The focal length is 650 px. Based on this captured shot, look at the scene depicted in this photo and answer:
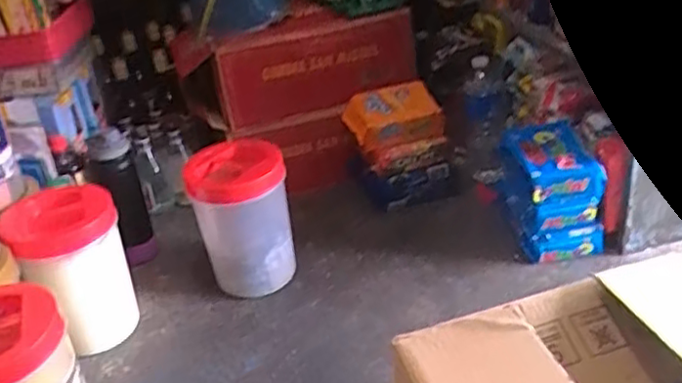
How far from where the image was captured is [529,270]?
3.676 feet

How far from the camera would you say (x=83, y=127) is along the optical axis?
1269 mm

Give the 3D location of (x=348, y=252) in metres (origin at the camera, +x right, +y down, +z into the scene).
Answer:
(0.013, 0.112, 1.195)

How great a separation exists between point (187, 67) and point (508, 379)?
0.792 metres

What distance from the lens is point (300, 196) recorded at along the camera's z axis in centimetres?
134.1

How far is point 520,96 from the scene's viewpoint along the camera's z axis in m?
1.305

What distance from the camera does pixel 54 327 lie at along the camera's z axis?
0.789m

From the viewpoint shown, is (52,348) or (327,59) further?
(327,59)

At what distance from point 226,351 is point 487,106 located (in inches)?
26.21

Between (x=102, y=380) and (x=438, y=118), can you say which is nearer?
(x=102, y=380)

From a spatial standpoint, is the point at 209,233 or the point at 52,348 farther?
the point at 209,233

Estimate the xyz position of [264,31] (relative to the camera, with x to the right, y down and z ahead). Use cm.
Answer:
(-14.0, -29.2, 119.0)

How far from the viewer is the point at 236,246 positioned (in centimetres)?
105.1

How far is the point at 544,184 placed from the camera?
1.014 m

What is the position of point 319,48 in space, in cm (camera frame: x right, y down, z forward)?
(-4.0, -26.2, 119.3)

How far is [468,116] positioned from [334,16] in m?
0.316

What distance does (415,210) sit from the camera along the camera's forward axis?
131.7 centimetres

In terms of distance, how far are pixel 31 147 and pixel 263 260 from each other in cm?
44.6

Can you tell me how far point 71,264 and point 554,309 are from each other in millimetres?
690

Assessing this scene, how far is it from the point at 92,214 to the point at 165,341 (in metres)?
0.241

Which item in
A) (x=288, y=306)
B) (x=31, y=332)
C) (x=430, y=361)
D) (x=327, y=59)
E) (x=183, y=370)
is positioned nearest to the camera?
(x=430, y=361)

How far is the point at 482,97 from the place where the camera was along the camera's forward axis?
124.2 cm

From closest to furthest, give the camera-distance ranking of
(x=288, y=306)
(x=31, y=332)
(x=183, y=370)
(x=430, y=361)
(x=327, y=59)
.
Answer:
(x=430, y=361), (x=31, y=332), (x=183, y=370), (x=288, y=306), (x=327, y=59)
